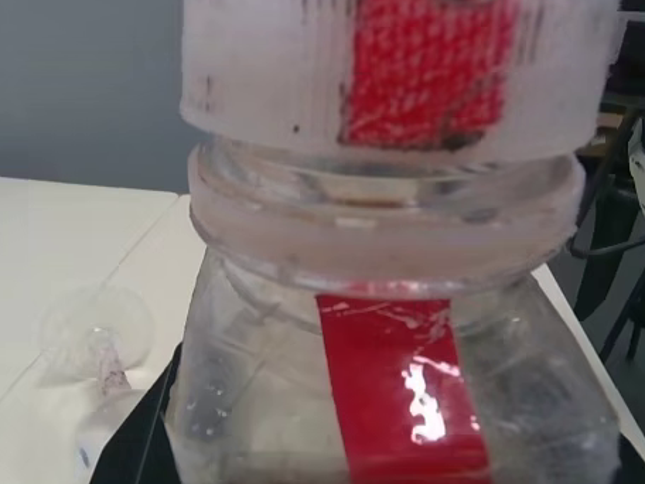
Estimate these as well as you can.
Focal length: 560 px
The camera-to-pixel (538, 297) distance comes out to 7.0 centimeters.
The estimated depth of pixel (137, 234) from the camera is 53.1 centimeters.
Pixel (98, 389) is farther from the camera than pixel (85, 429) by 5.5 centimeters.
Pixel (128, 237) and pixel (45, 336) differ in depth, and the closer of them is pixel (45, 336).
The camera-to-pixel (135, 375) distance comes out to 34.4 centimeters.
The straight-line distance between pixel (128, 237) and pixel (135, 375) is 21.2 centimeters.
